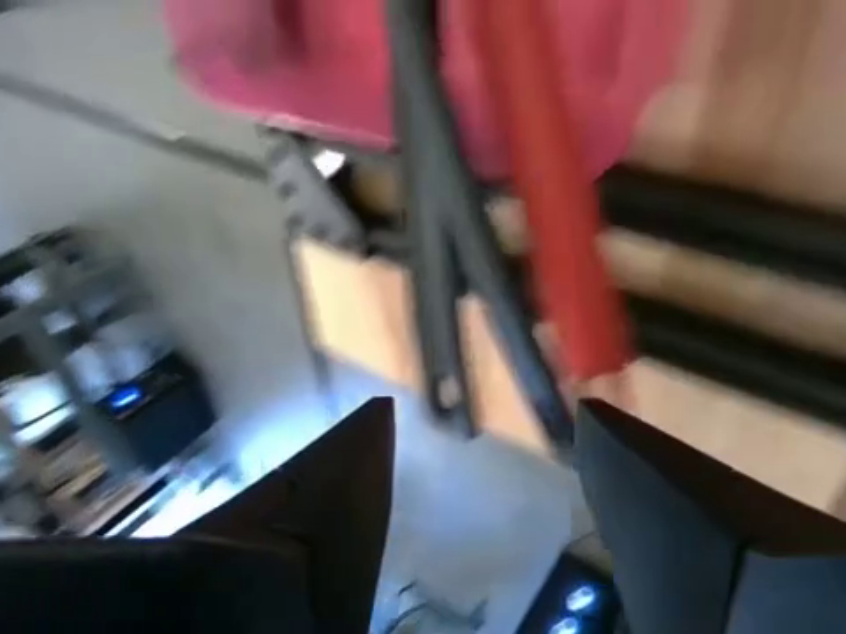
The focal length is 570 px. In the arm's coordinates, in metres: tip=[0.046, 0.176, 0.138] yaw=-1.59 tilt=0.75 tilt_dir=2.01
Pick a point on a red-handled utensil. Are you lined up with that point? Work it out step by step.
Red-handled utensil: pixel (545, 210)
Spot straight below the gripper: (716, 199)
Offset right in the image ≈ -0.024 m
Offset up in the image ≈ 0.015 m
Image right, in the arm's axes = (cos(yaw), sin(yaw)) = (cos(-1.59), sin(-1.59)) = (-0.019, -1.000)
Image up, in the arm's axes = (-sin(yaw), cos(yaw)) = (1.000, -0.019)
Move = offset right · image right + offset up · image up = -0.024 · (-0.019, -1.000) + 0.015 · (1.000, -0.019) = (0.015, 0.024) m
Target = tip + move = (0.046, 0.176) + (0.015, 0.024) = (0.061, 0.200) m
Distance to move = √(0.015² + 0.024²) = 0.028 m
Lined up (within 0.02 m)? 0.028 ≥ 0.02, so no
